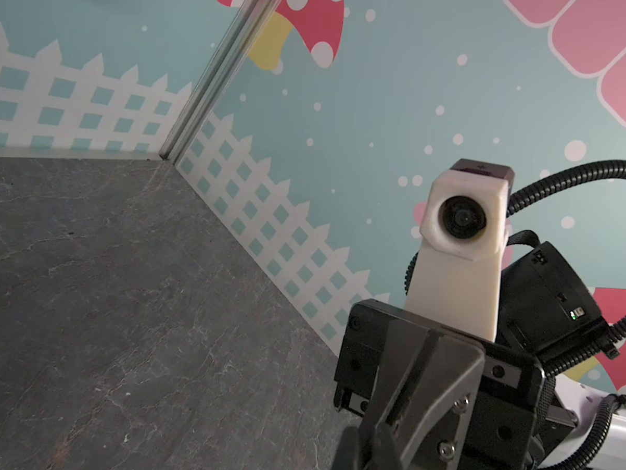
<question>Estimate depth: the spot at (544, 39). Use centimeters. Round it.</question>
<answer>51 cm</answer>
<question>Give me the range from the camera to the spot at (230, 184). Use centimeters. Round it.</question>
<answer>81 cm</answer>
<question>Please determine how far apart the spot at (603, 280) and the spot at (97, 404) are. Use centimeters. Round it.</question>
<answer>73 cm</answer>
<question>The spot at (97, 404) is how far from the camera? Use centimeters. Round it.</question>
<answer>41 cm</answer>
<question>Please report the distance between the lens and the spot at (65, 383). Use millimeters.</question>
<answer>404 mm</answer>
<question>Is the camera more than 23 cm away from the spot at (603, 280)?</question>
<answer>yes</answer>
